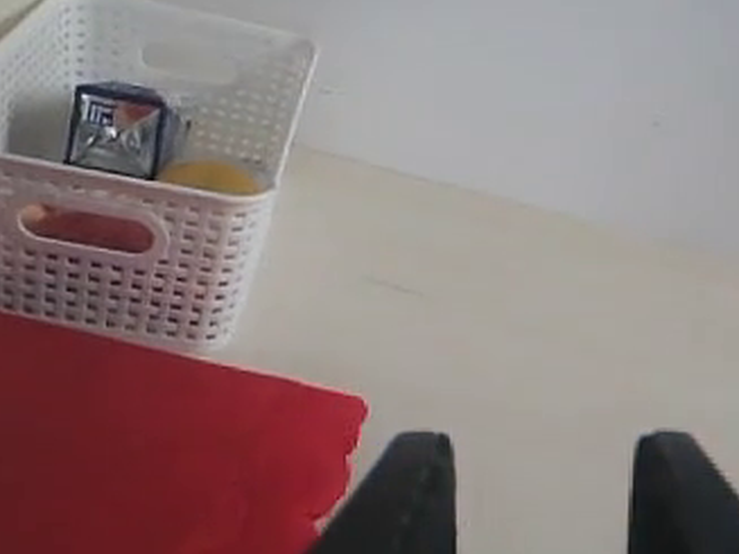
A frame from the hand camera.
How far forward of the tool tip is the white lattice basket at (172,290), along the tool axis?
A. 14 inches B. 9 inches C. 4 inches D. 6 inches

A. 14 inches

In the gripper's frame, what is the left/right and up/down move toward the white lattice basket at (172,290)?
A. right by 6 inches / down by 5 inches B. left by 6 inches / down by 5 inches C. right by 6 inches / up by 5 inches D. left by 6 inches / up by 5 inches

B. left by 6 inches / down by 5 inches

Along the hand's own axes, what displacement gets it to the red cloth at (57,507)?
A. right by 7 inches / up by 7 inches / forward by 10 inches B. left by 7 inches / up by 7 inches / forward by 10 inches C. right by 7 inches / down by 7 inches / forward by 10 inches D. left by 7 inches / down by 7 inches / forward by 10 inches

D. left by 7 inches / down by 7 inches / forward by 10 inches

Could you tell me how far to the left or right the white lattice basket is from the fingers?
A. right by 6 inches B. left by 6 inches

B. left by 6 inches

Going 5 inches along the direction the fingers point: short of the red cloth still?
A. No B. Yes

B. Yes

